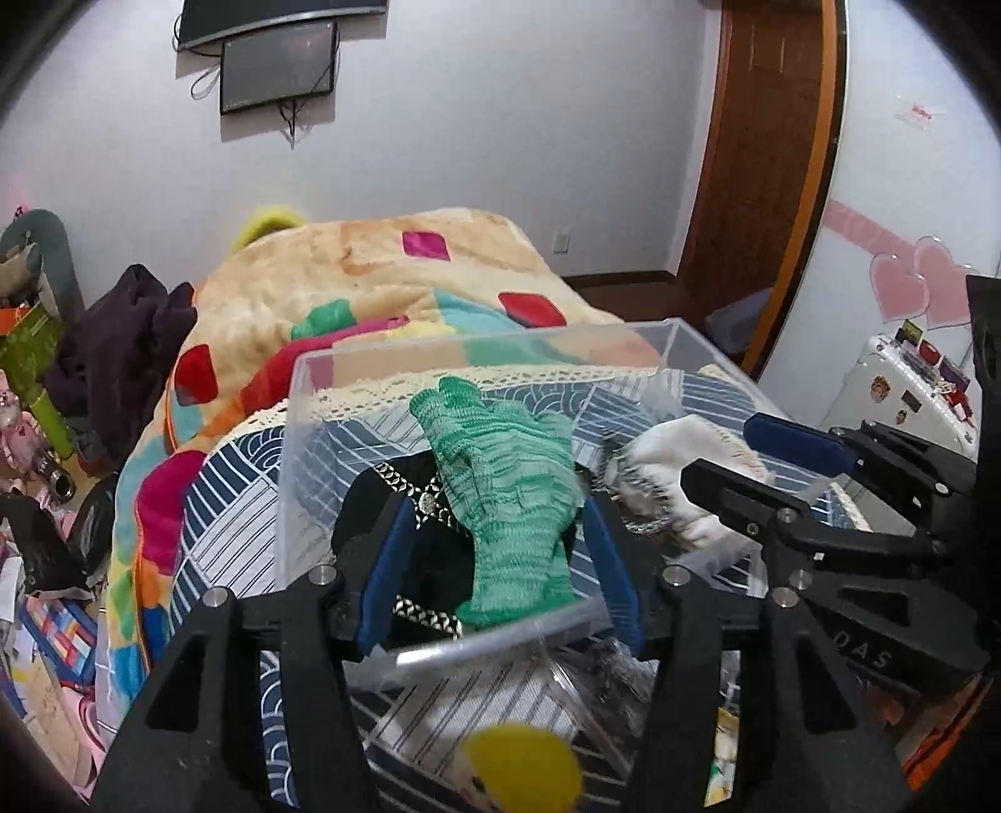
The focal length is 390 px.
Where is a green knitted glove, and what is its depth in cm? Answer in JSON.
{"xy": [505, 464], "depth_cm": 15.3}
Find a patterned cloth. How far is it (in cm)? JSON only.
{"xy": [411, 729], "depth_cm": 11.6}
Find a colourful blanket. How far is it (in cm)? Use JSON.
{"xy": [450, 269], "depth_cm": 59.2}
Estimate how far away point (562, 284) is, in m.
0.700
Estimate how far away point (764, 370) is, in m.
1.173
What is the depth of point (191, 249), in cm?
97.6
